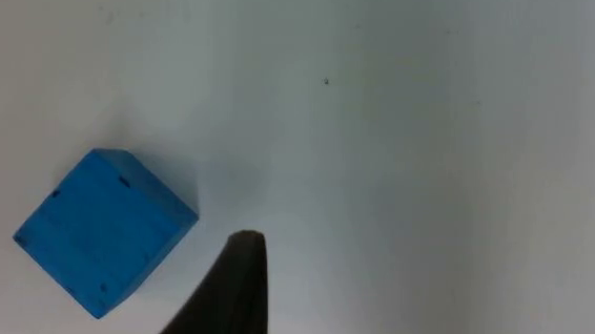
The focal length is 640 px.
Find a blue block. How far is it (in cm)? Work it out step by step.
Pixel: (110, 222)
Endpoints: (56, 281), (153, 175)
Apparent size = √((153 - 56)² + (281 - 175)²) = 144 px
Actual size ≈ 6.1 cm
Distance from the camera = focal length × actual size / apparent size = 640 × 6.1 / 144 = 27.1 cm
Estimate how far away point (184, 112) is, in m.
0.31
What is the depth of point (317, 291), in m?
0.30
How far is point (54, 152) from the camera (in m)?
0.31
